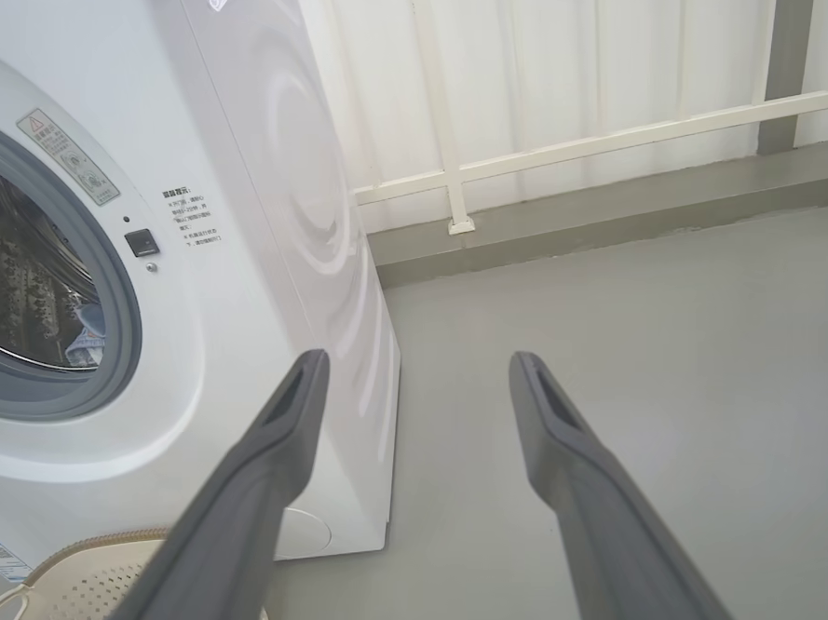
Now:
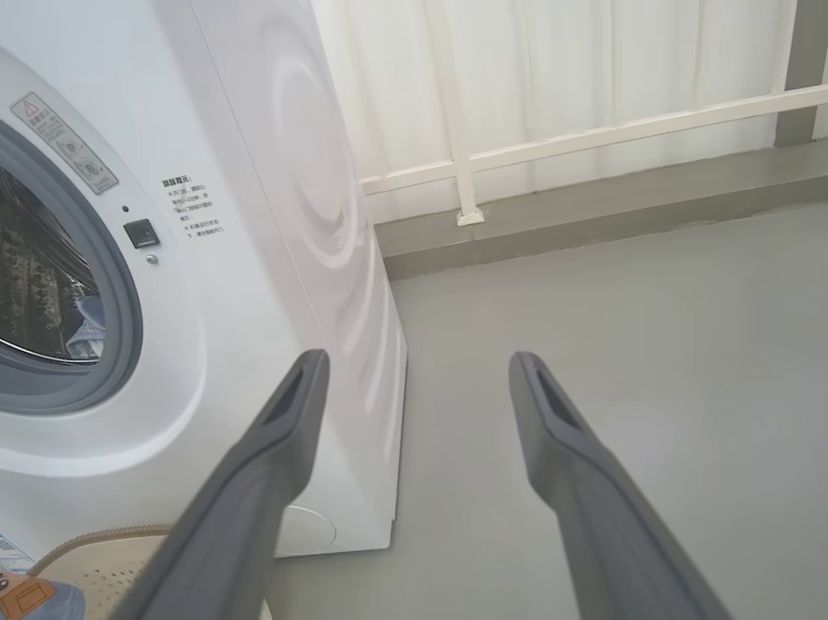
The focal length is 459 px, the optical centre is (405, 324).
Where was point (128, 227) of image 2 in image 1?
[129, 237]
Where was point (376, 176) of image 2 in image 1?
[369, 186]
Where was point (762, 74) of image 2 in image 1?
[743, 85]
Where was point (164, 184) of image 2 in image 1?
[164, 195]
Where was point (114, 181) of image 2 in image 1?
[115, 192]
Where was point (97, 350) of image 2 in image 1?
[96, 357]
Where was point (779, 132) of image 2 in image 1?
[761, 141]
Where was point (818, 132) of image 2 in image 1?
[799, 140]
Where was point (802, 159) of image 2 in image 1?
[784, 166]
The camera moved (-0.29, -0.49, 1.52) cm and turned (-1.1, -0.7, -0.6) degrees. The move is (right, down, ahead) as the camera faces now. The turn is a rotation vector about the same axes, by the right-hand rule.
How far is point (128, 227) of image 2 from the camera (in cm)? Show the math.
In image 1: (129, 237)
Lens distortion: small
Corrected for the turn = (129, 237) rotated by (1.1, 0.7, 0.6) degrees = (136, 226)
Disparity in x = 136 - 128 = 8 px, too small to triangulate
Depth ~ 36.8 cm
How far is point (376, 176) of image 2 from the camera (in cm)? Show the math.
In image 1: (369, 186)
Lens distortion: small
Corrected for the turn = (369, 186) rotated by (1.1, 0.7, 0.6) degrees = (376, 176)
Disparity in x = 376 - 376 = 0 px, too small to triangulate
Depth ~ 127.7 cm
